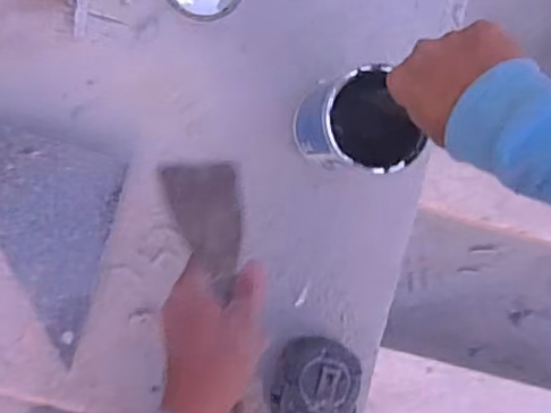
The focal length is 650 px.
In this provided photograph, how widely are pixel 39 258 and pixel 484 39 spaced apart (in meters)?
0.453

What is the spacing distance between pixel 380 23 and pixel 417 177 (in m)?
0.175

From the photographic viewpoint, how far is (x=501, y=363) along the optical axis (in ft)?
5.379

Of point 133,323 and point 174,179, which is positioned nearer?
point 174,179

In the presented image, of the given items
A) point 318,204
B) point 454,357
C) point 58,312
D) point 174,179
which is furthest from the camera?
point 454,357

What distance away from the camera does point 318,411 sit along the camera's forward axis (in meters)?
0.681

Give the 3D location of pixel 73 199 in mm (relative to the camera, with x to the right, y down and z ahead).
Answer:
(-204, -8, 645)

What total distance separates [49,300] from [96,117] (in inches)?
7.35

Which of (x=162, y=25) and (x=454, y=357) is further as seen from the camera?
(x=454, y=357)

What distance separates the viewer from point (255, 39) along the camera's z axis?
2.260 feet

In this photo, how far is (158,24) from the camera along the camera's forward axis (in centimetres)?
66.8

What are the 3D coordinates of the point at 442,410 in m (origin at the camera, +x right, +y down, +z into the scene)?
(0.335, 0.406, 1.399)

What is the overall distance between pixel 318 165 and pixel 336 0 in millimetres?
182

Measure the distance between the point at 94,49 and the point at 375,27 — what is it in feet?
1.004

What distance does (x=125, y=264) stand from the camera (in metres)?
0.663

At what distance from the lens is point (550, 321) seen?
5.306 feet

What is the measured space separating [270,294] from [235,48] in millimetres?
265

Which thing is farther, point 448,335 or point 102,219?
point 448,335

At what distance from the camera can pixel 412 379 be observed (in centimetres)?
137.4

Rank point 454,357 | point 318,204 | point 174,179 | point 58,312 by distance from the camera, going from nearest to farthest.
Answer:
point 174,179, point 58,312, point 318,204, point 454,357

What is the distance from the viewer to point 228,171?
0.553 metres

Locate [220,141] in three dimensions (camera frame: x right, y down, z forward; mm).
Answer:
(-59, -70, 690)

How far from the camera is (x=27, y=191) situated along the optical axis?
63.6 cm
